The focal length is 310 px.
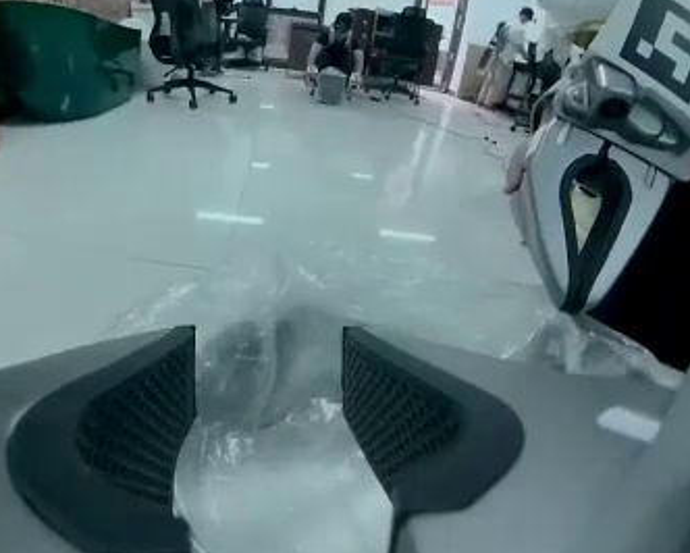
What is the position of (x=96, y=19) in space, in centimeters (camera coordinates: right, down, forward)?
(-125.1, -127.2, 90.8)

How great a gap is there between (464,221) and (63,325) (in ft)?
4.213

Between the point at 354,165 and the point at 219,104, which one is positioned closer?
the point at 354,165

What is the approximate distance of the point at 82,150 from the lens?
952 millimetres

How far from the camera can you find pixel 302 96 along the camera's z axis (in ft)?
8.426

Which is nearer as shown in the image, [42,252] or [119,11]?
[42,252]

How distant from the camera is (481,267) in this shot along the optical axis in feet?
3.280

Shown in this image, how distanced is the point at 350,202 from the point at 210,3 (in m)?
3.273

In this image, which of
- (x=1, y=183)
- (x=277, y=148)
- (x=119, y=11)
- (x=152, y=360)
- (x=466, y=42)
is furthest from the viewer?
(x=466, y=42)

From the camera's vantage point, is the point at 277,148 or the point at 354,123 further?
the point at 354,123

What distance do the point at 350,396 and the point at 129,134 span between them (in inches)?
65.31

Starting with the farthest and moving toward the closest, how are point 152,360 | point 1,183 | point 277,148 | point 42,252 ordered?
point 277,148 > point 1,183 > point 42,252 > point 152,360

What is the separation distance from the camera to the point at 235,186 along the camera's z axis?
1037 mm

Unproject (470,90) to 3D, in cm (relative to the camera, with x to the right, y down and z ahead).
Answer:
(226.1, -292.0, 463.7)

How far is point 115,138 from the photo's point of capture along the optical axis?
43.90 inches

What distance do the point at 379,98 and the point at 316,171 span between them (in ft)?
8.046

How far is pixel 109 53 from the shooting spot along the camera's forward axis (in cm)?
115.1

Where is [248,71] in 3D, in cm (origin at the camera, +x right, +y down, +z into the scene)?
(-114.4, -255.5, 323.4)

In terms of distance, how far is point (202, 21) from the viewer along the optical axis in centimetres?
139.1

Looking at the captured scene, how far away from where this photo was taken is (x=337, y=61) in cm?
246.0

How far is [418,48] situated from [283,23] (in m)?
2.086

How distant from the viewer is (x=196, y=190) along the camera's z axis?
37.61 inches

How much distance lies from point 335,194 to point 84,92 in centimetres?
153.1
